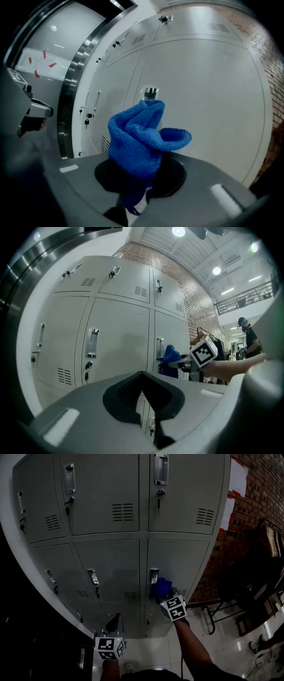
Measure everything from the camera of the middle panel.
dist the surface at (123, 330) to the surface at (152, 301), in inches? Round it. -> Estimated: 9 in.
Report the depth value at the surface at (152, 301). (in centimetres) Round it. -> 34 cm from the camera.
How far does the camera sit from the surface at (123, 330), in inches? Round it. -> Approximately 10 in.
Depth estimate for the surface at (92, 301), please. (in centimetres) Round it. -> Looks like 23 cm.
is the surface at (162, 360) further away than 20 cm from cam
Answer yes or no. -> Yes.
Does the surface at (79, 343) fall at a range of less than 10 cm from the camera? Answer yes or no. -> No.
